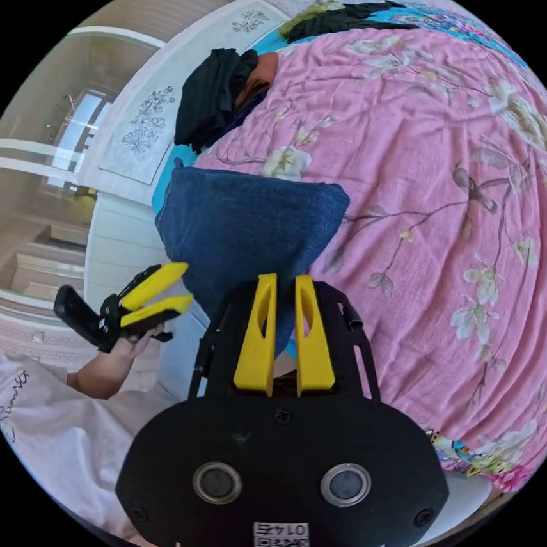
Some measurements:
Q1. What's the depth to pixel (261, 164), in cm? Format: JSON
A1. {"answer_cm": 30.1}

Q2. Which one is closer to the lens, pixel (187, 149) or pixel (405, 190), in this image? Format: JSON
A2. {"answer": "pixel (405, 190)"}

Q3. Can you tell me whether pixel (308, 169) or pixel (398, 196) is closer to the camera? Format: JSON
A3. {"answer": "pixel (398, 196)"}

Q4. How distant is pixel (187, 149) from pixel (261, 164), in cm? Format: JSON
A4. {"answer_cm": 71.2}

Q5. In terms of distance from the camera, does pixel (208, 125) exceed pixel (392, 169)? Format: JSON
A5. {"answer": true}

Q6. What's the distance between pixel (392, 169) and pixel (398, 196), in cm? Format: JSON
A6. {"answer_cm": 3.7}

